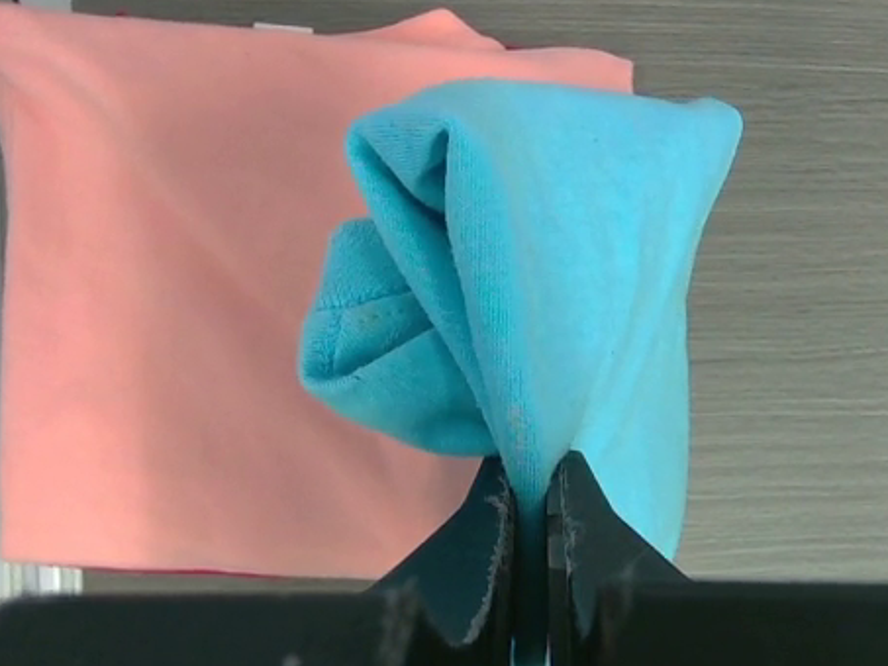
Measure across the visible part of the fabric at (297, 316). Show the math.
True size ≈ 21.8 cm
Opposite edges: (293, 575), (303, 35)
Apparent size = √((303 - 293)² + (575 - 35)²) = 540 px
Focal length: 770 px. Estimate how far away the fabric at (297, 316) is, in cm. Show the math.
Distance from the camera = focal length × true size / apparent size = 770 × 21.8 / 540 = 31.1 cm
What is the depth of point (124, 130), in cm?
29.4
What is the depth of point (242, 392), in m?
0.30
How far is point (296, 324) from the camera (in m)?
0.30
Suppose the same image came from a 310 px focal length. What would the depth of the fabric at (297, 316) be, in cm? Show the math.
Distance from the camera = focal length × true size / apparent size = 310 × 21.8 / 540 = 12.5 cm
